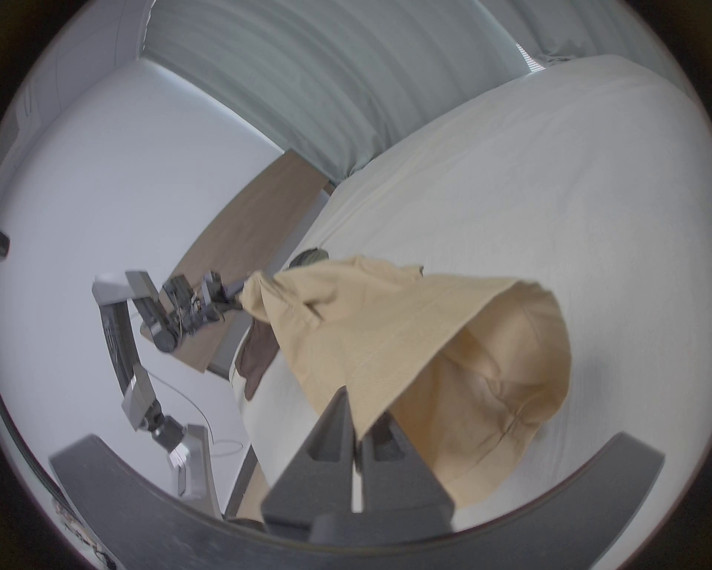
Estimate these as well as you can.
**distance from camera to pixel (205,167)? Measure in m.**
Roughly 0.905 meters.

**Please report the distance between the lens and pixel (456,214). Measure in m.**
About 0.273 meters.

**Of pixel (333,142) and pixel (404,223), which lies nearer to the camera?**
Pixel (404,223) is closer to the camera.

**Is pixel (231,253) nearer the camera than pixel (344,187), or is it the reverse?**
Closer: pixel (231,253)

